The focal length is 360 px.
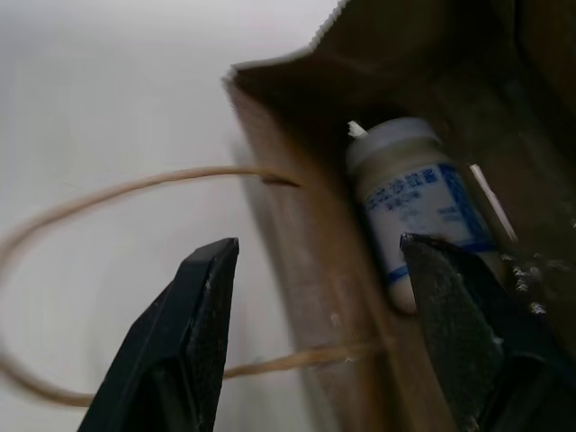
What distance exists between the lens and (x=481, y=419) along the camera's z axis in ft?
0.210

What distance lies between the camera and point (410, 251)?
0.096 metres

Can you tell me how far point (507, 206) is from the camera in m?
0.178

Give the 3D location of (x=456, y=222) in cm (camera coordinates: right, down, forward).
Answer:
(7.6, 0.2, 15.5)

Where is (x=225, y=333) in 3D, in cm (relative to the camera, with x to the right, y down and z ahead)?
(-1.4, 2.7, 8.4)

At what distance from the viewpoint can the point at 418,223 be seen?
0.514 feet

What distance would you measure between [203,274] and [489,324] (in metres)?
0.055

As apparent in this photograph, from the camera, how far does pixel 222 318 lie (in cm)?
8.1

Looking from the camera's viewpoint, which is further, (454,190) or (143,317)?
(454,190)

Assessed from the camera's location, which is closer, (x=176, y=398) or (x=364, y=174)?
(x=176, y=398)

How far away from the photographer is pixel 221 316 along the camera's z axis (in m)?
0.080

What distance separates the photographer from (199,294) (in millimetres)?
69

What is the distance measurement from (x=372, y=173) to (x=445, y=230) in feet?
0.140

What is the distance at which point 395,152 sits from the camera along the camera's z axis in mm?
166

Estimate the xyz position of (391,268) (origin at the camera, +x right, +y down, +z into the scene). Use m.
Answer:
(0.047, 0.022, 0.156)

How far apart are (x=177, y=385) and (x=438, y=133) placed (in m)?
0.181

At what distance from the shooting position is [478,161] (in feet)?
0.610

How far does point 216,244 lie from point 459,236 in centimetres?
11.1

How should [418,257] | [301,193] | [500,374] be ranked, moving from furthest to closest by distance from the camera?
[301,193] > [418,257] > [500,374]

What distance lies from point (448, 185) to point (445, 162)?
13 mm

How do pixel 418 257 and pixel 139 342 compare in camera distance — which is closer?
pixel 139 342

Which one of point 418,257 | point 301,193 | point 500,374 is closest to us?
point 500,374

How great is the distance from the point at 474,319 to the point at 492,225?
13.4 centimetres
